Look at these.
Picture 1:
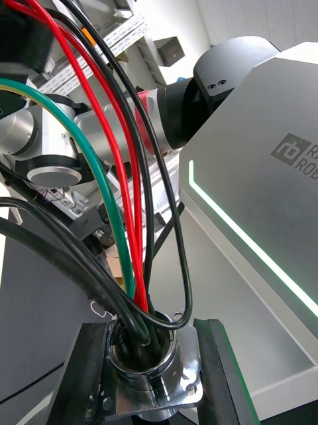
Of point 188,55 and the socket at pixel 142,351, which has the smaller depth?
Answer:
The socket at pixel 142,351.
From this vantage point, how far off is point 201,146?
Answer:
22.8 cm.
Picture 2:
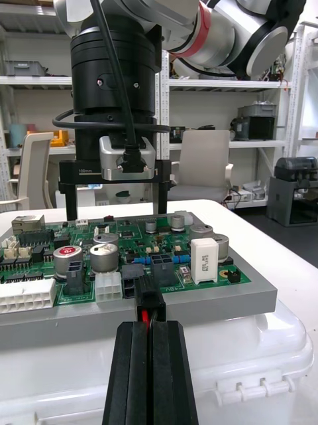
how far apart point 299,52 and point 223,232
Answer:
291.6 cm.
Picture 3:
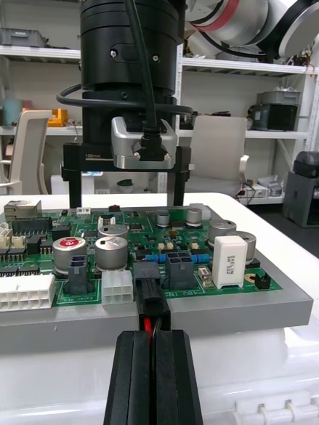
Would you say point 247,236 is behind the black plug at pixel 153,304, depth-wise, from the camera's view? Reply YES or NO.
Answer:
YES.
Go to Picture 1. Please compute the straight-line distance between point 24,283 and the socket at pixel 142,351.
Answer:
204.1 cm.
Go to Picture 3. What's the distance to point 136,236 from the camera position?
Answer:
21.4 cm.
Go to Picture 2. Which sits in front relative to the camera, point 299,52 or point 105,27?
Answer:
Point 105,27.
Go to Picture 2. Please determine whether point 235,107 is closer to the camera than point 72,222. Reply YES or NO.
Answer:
NO.
